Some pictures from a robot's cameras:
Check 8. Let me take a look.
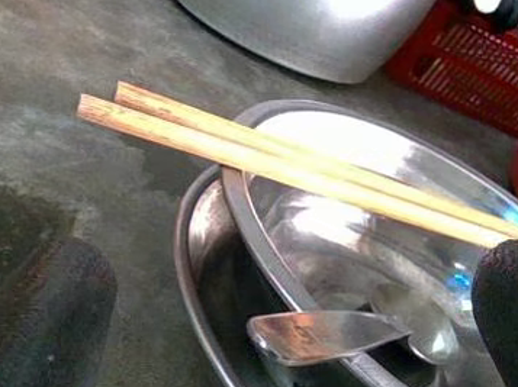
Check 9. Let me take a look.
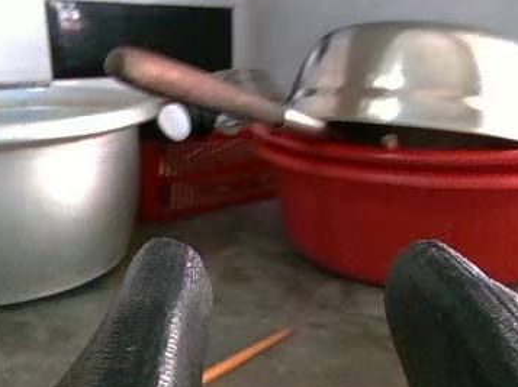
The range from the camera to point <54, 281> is 38.5 centimetres.
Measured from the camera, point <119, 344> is 6.7 centimetres away.
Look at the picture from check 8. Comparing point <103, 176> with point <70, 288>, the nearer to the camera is point <70, 288>.
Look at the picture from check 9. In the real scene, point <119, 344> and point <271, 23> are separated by 81.8 centimetres, point to point.
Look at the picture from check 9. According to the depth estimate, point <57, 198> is 36.2 centimetres from the camera.
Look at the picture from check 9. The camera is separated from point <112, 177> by 39.2 centimetres.
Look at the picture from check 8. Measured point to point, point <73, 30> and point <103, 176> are 13.1 centimetres apart.
